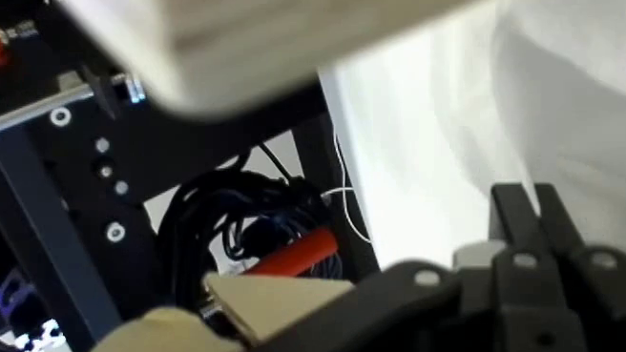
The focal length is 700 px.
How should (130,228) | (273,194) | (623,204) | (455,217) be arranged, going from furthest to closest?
(273,194) > (130,228) > (455,217) > (623,204)

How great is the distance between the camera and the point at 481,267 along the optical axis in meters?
0.134

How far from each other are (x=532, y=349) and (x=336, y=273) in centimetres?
42.5

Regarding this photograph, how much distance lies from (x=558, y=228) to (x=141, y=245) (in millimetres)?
355

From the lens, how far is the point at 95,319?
36.7 centimetres

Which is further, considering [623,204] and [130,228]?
[130,228]

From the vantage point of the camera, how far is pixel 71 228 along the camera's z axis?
339mm

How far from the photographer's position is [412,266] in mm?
122

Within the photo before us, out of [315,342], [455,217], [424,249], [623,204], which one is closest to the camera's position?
[315,342]

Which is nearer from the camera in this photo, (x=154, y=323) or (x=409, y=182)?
(x=154, y=323)

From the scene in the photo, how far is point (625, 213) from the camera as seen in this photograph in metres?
0.166

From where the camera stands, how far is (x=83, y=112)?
15.88 inches

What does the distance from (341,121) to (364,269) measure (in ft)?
0.516

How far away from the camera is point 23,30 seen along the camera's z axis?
35.3cm

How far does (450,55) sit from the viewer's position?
9.39 inches

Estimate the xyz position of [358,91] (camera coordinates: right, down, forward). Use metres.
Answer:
(0.022, -0.040, 0.326)

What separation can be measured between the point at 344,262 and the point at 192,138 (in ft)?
0.468

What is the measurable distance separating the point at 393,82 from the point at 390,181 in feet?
0.202

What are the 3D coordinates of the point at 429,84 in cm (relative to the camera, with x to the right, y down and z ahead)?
(4.6, -3.6, 27.0)

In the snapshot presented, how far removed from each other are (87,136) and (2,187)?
6.8 centimetres

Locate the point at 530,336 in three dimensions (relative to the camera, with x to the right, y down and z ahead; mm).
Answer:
(30, 22, 96)

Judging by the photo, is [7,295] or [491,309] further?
[7,295]

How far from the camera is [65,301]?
0.390 meters
